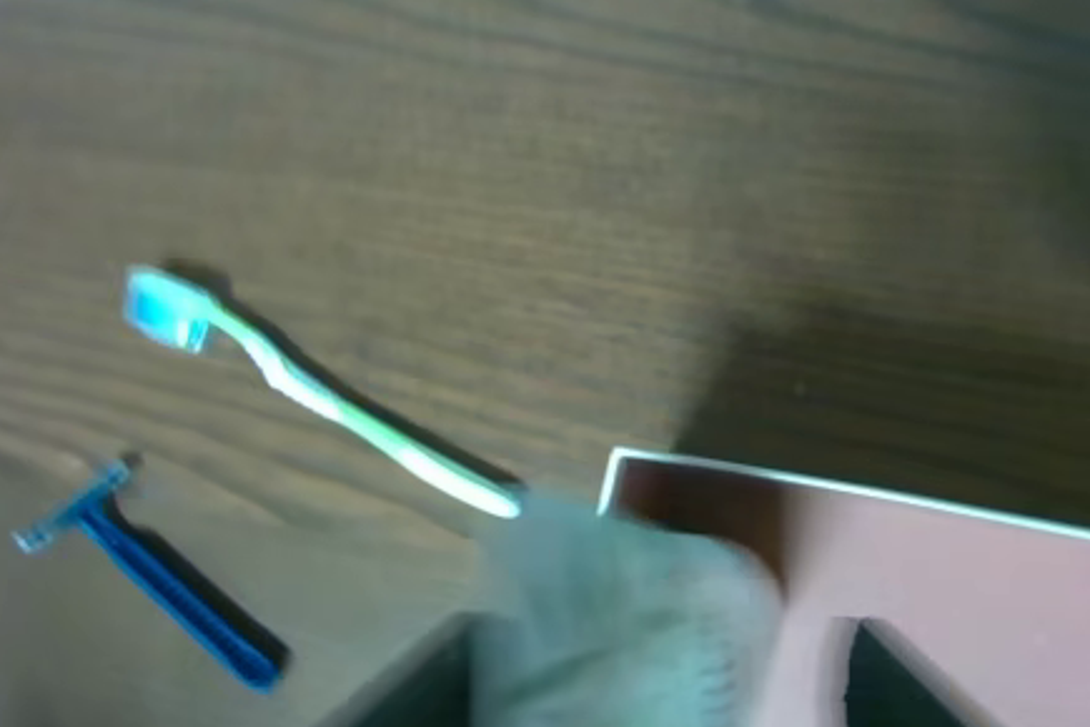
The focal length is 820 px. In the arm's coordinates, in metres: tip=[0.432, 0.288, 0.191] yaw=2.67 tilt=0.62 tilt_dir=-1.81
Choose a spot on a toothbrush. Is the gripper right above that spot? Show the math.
Toothbrush: pixel (176, 312)
Spot straight below the gripper: (754, 580)
Offset right in the picture ≈ -0.224 m
Offset up in the picture ≈ 0.101 m
Picture right, in the arm's axes = (cos(yaw), sin(yaw)) = (cos(2.67), sin(2.67)) = (-0.891, 0.454)
Picture up, in the arm's axes = (-sin(yaw), cos(yaw)) = (-0.454, -0.891)
Move = offset right × picture right + offset up × picture up = -0.224 × (-0.891, 0.454) + 0.101 × (-0.454, -0.891) = (0.154, -0.192) m
Goal = tip + move = (0.432, 0.288) + (0.154, -0.192) = (0.586, 0.096) m
Length of the move = √(0.154² + (-0.192)²) = 0.246 m
Lined up (within 0.02 m)? 0.246 ≥ 0.02, so no
